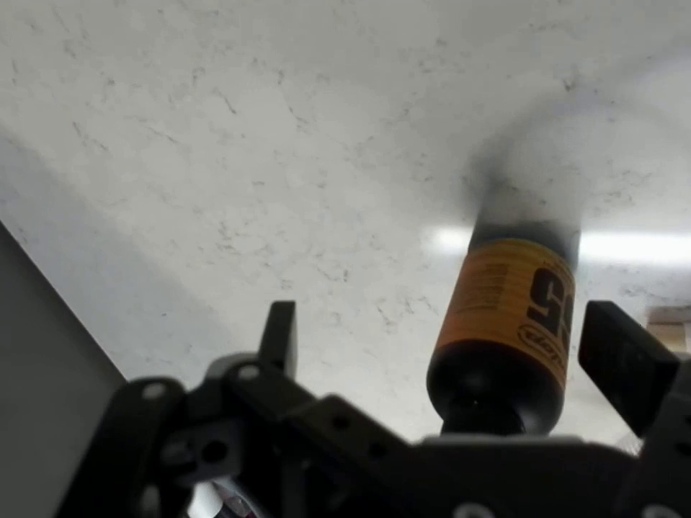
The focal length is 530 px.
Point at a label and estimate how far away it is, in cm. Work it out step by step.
Location: (511, 305)
Edge pixels: (456, 285), (570, 321)
Span in the image = √((570 − 456)² + (321 − 285)²) = 120 px
Real span ≈ 4.6 cm
Depth = focal length × real span / span in the image = 530 × 4.6 / 120 = 20.3 cm
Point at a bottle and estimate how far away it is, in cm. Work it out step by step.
Location: (498, 362)
Edge pixels: (443, 322), (569, 334)
Span in the image = √((569 − 443)² + (334 − 322)²) = 127 px
Real span ≈ 4.7 cm
Depth = focal length × real span / span in the image = 530 × 4.7 / 127 = 19.6 cm
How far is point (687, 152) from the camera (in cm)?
18.2
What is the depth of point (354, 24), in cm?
19.6
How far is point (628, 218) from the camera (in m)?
0.21
